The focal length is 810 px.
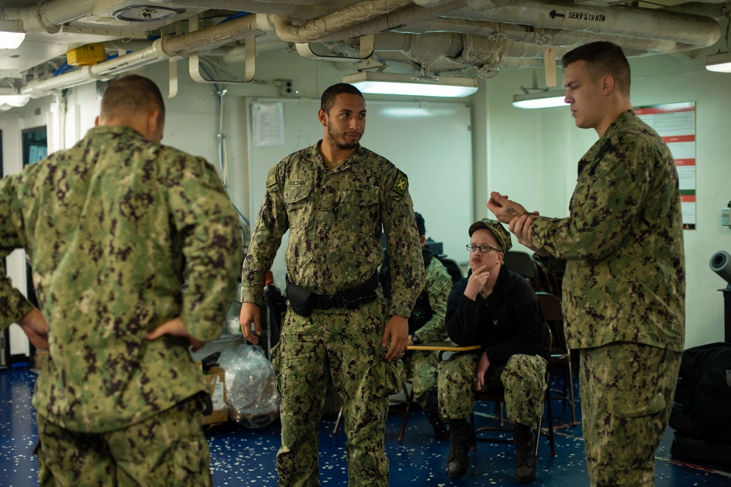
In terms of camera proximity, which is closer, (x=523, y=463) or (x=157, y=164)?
(x=157, y=164)

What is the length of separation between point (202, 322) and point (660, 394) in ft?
4.75

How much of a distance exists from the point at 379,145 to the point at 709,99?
104 inches

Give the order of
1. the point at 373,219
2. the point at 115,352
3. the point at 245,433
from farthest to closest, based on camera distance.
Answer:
the point at 245,433
the point at 373,219
the point at 115,352

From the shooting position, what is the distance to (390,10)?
10.7 ft

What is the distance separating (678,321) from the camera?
8.32 feet

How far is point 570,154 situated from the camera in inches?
287

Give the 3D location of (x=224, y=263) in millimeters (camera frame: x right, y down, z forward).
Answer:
(-358, 51, 2053)

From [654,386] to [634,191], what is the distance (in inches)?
24.3

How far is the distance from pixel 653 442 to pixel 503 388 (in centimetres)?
200

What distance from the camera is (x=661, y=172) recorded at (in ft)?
8.14

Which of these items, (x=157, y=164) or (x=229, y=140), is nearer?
(x=157, y=164)

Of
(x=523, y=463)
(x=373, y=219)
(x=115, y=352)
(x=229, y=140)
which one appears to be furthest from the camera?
(x=229, y=140)

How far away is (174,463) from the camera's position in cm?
212

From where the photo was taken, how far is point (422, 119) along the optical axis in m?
7.12

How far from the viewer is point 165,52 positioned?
469 centimetres

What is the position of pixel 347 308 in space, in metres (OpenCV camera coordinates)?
(-0.07, 0.27, 3.28)

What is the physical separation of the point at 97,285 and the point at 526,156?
19.4 feet

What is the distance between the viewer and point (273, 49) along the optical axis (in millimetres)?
6043

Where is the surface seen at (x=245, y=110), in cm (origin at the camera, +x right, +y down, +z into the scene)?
(-93, -104, 629)

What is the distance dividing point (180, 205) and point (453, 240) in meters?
5.41

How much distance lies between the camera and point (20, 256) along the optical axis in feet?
24.9

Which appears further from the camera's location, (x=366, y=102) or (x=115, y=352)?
(x=366, y=102)
